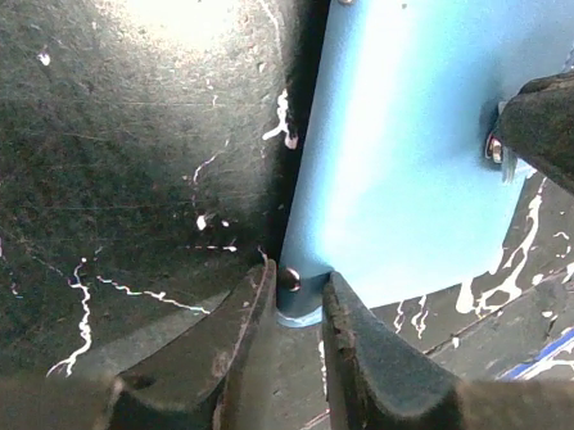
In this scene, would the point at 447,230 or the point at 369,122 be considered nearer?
the point at 369,122

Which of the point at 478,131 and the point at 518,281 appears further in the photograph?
the point at 518,281

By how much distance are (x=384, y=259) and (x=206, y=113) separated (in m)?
0.06

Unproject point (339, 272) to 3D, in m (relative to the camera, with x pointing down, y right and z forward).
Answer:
(0.014, 0.013, 0.136)

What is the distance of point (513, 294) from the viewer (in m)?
0.25

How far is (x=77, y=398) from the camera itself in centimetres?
3.4

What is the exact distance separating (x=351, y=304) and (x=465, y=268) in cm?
8.0

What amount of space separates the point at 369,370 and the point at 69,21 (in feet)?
0.26

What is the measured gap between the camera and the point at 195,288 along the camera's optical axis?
148 millimetres

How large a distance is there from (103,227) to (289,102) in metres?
0.05

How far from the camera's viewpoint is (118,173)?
0.392ft

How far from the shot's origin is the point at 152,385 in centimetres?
7.2

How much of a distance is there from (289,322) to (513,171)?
7.4 centimetres

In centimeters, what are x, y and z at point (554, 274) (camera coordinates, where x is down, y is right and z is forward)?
(2.8, 12.5, 25.4)

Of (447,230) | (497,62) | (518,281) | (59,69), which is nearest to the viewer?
(59,69)

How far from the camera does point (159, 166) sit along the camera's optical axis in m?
0.12

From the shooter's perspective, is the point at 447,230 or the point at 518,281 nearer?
the point at 447,230

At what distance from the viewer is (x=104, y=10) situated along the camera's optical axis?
101mm

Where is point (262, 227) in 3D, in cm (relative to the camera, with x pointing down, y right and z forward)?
(0.3, -0.6, 14.9)

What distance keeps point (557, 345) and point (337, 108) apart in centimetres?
25.8

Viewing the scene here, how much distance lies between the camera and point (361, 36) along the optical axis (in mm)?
108

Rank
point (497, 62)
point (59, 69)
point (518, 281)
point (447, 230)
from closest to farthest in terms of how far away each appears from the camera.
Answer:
point (59, 69)
point (497, 62)
point (447, 230)
point (518, 281)

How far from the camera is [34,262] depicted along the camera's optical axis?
121 millimetres
